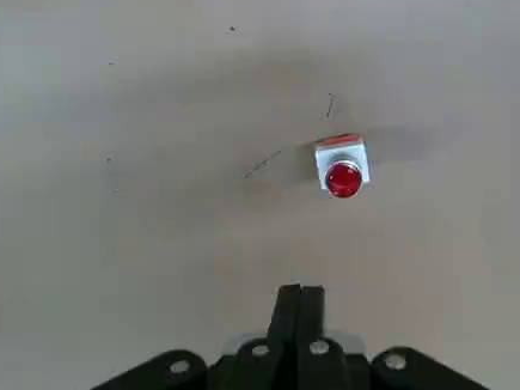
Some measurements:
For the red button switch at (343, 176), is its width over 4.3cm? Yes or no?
no
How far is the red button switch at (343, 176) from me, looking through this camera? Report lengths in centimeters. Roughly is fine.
32cm
